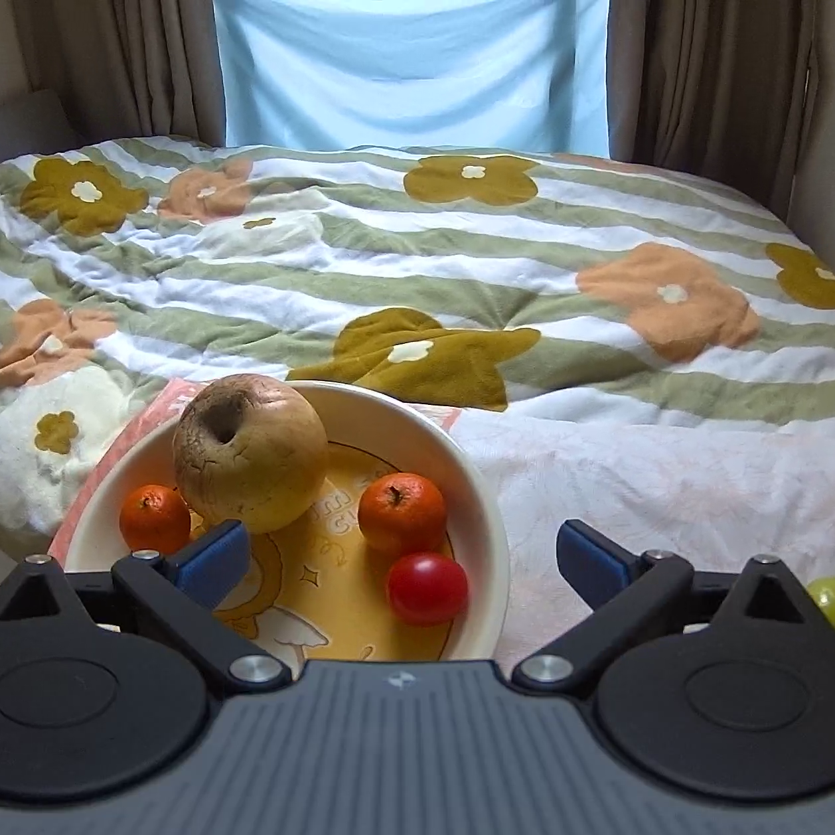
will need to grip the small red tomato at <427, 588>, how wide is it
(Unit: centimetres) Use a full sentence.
The width across the small red tomato at <427, 588> works out to 3 cm.
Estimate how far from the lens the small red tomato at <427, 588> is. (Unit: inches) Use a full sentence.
Looking through the camera, the small red tomato at <427, 588> is about 7 in away.
